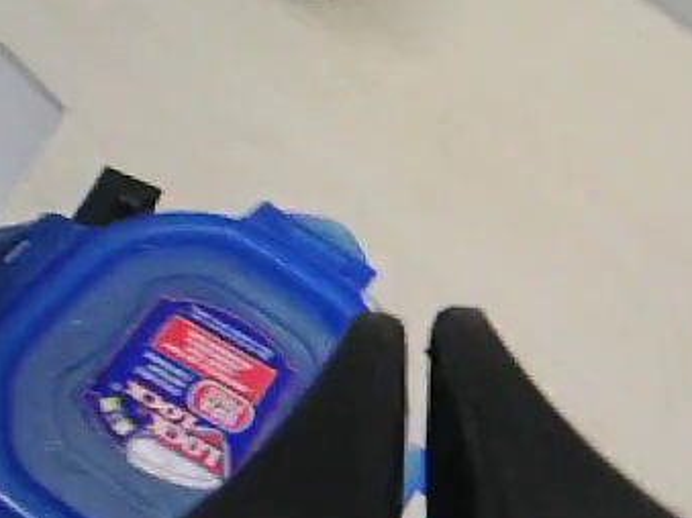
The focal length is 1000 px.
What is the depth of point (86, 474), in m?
0.201
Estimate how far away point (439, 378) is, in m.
0.099
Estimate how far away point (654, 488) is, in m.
0.406
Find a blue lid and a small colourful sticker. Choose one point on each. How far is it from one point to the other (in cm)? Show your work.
Blue lid: pixel (172, 337), depth ≈ 22.2 cm
Small colourful sticker: pixel (186, 394), depth ≈ 21.4 cm
Gap in the image plane ≈ 1.2 cm
Depth gap = 22.2 - 21.4 = 0.8 cm
Straight-line distance = √(gap in the image plane² + depth gap²) = √(1.2² + 0.8²) = 1.4 cm
